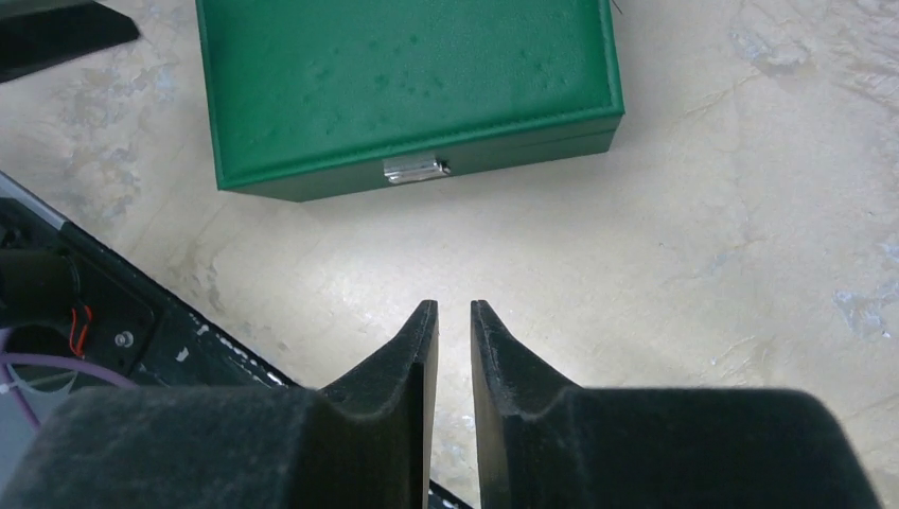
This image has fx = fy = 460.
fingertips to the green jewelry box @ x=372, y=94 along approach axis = 14 cm
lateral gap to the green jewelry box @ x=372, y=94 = 4 cm to the left
